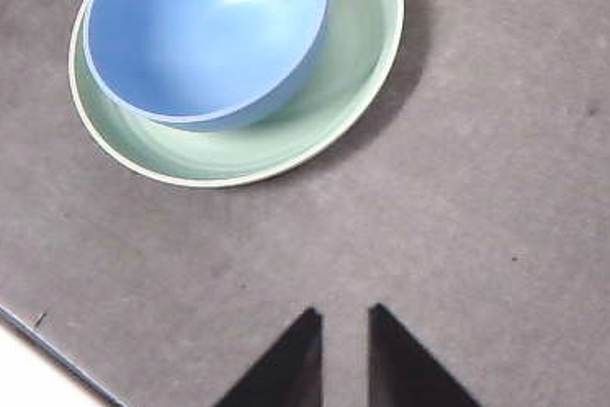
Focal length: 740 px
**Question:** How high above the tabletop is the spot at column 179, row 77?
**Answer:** ~15 millimeters

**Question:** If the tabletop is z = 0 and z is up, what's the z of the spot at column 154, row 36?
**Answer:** ~23 millimeters

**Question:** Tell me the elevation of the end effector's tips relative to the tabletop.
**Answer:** ~239 millimeters

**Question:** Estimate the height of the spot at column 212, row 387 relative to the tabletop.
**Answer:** ~0 millimeters

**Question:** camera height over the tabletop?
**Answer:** ~362 millimeters

